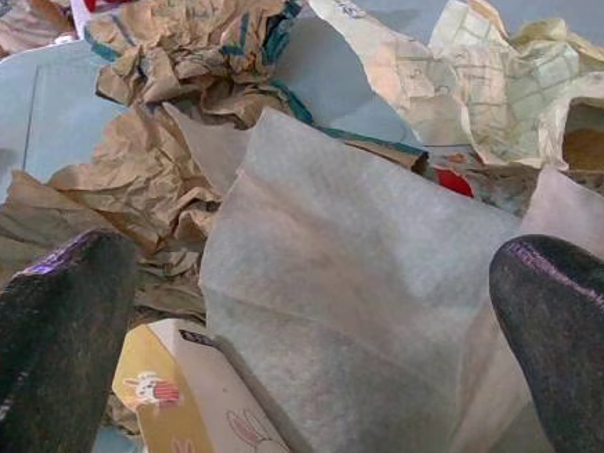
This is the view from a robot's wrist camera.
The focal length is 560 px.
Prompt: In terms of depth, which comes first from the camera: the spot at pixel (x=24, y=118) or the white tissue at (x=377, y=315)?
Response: white tissue at (x=377, y=315)

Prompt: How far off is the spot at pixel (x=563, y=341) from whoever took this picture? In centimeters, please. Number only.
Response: 8.4

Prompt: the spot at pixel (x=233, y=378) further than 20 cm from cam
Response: no

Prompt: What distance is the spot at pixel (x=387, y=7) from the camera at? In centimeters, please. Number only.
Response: 34.5

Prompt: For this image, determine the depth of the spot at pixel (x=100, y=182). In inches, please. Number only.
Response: 7.1

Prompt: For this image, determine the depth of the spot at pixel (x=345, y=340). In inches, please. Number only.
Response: 5.7

